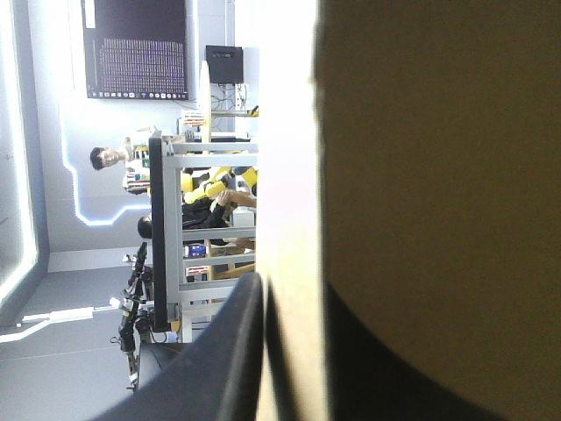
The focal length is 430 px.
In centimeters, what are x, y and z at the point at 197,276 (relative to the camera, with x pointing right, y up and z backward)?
(-59.4, -65.8, -324.6)

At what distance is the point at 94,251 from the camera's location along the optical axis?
5679 mm

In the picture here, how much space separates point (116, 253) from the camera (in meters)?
5.71

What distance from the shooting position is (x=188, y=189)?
3.51 m

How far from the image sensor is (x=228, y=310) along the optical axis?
9.4cm

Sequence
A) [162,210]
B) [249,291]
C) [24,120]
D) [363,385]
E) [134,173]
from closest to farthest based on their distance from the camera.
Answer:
[363,385]
[249,291]
[162,210]
[134,173]
[24,120]

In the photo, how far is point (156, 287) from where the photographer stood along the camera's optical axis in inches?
69.96

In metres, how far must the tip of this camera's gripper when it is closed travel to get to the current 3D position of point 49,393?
4.47

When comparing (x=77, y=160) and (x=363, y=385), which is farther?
(x=77, y=160)

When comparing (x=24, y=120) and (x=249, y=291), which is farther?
(x=24, y=120)

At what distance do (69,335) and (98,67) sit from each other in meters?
3.10

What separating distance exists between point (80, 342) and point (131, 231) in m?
1.79

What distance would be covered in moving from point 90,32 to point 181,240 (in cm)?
436.5

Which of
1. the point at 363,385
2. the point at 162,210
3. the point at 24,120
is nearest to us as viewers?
the point at 363,385

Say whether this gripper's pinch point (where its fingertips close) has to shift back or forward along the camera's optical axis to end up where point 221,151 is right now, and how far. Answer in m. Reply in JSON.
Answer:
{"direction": "forward", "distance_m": 1.970}

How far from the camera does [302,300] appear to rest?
10.0 cm

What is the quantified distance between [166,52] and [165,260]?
169.80 inches

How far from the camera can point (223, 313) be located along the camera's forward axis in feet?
0.30

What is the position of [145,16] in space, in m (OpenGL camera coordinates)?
(-1.593, 2.099, -5.311)

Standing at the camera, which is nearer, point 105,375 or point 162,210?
point 162,210

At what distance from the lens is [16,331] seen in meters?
2.04

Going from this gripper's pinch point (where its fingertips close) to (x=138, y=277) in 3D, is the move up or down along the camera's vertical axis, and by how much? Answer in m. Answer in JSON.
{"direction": "down", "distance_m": 0.389}

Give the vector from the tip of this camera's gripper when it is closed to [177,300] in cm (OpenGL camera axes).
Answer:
(-42.1, -43.9, -171.1)

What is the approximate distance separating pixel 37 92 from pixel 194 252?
322.6 centimetres

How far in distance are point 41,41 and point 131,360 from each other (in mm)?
4528

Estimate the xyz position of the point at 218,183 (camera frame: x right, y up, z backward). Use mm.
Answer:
(-462, 40, -3420)

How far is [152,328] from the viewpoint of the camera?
2.00m
